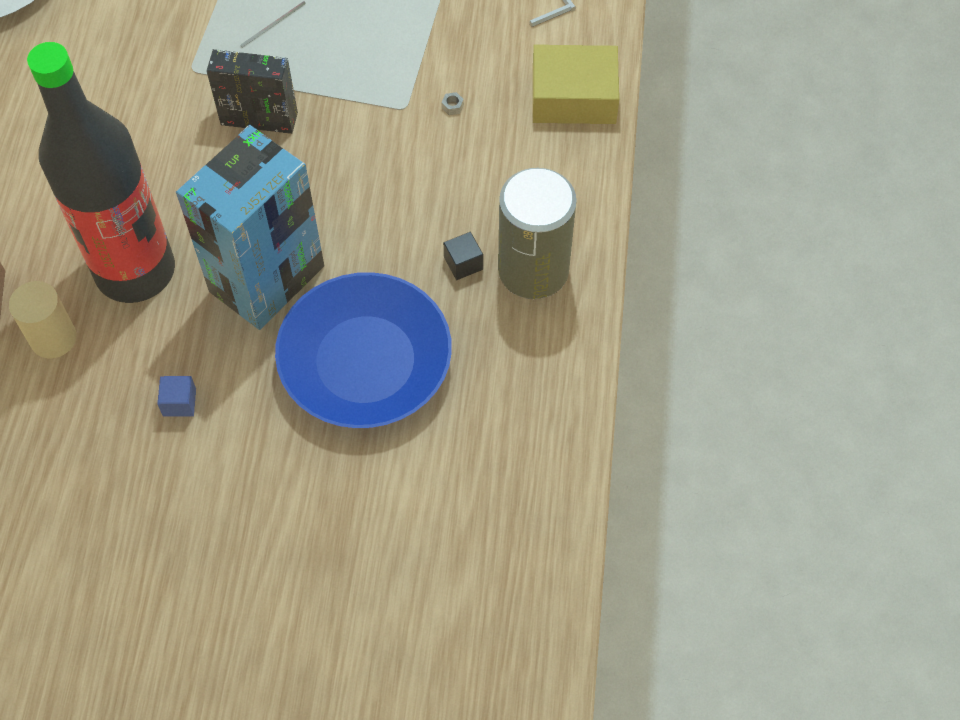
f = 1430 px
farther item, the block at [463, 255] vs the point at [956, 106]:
The point at [956, 106]
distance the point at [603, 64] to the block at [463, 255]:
0.25 m
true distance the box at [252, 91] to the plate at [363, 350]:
0.28 m
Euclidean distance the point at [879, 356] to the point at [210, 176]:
1.33 m
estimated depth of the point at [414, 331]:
1.29 m
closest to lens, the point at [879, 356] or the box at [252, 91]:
The box at [252, 91]
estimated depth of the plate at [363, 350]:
1.29 m
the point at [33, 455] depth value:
1.24 m
